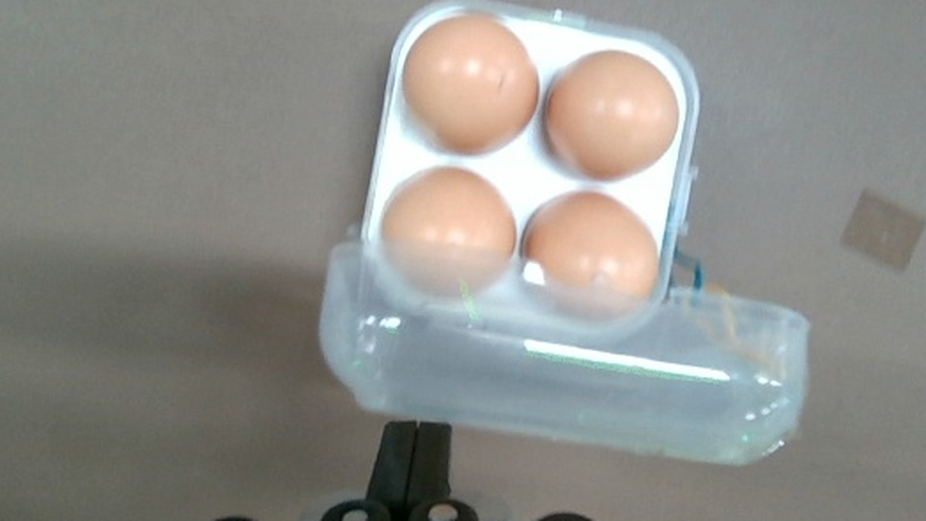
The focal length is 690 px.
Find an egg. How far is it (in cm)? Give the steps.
Pixel: (473, 89)
Edge pixels: (436, 23), (502, 143)
Size in the image = √((502 - 436)² + (143 - 23)²) = 137 px
Physical size ≈ 4.0 cm
Distance = focal length · physical size / size in the image = 690 · 4.0 / 137 = 20.1 cm
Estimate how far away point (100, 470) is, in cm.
24.8
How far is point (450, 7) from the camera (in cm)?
24.8
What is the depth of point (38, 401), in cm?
24.6
